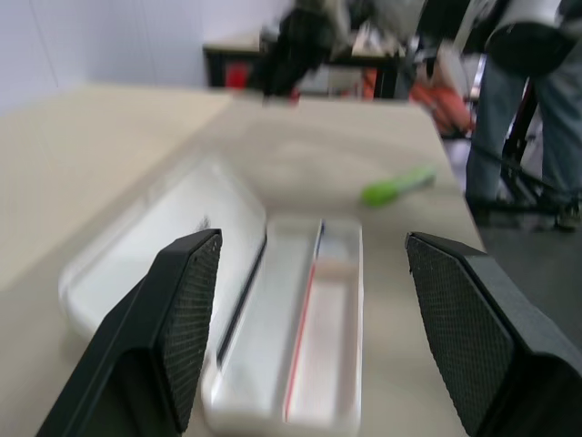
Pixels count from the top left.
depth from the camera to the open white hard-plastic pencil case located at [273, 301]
26 cm

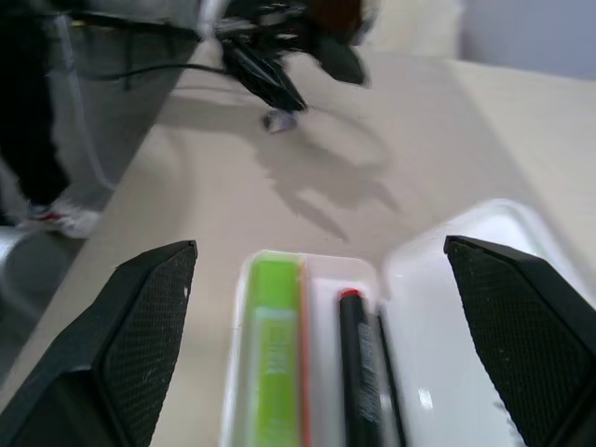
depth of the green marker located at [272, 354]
19 cm

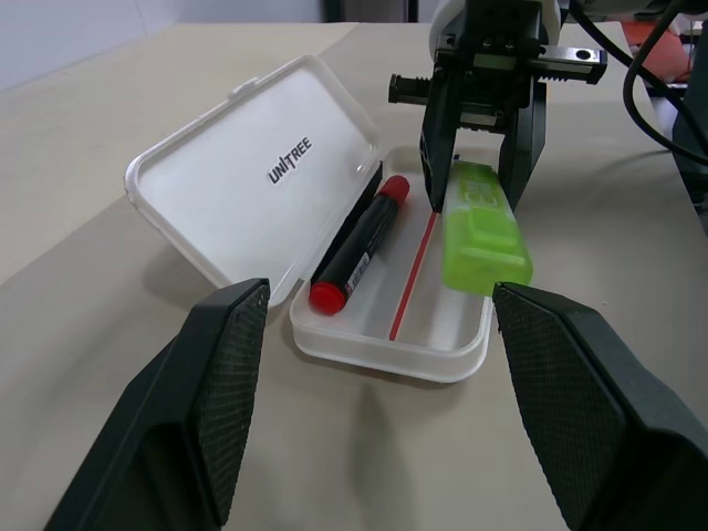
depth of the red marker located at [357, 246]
22 cm

